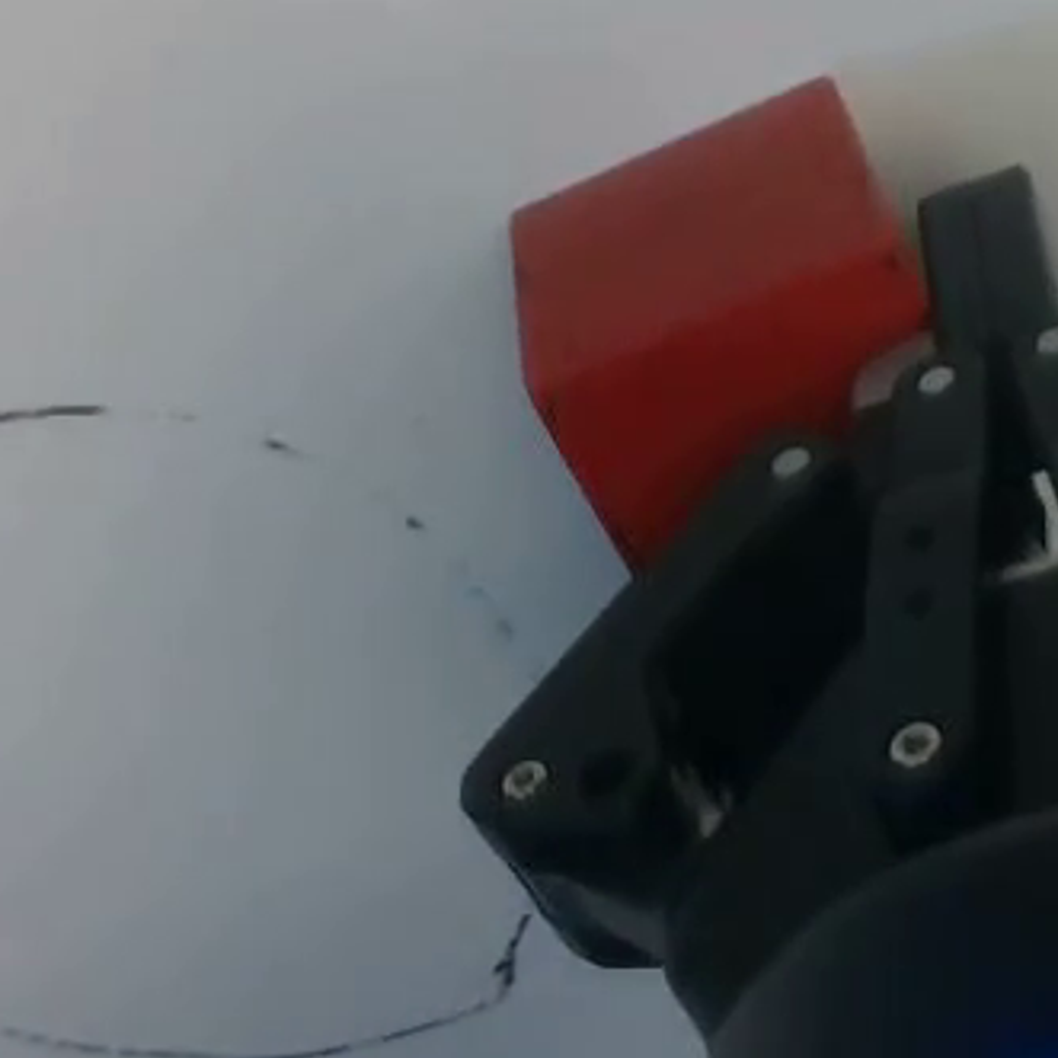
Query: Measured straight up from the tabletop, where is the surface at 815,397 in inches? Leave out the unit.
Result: 2.1
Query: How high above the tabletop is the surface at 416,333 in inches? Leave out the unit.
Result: 0.0
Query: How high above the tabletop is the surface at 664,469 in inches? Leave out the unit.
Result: 2.1
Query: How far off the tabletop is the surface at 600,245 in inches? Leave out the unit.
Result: 0.7
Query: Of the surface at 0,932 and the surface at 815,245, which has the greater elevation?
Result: surface at 815,245
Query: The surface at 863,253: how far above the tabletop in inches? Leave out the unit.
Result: 2.0
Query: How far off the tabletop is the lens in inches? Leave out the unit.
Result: 9.5
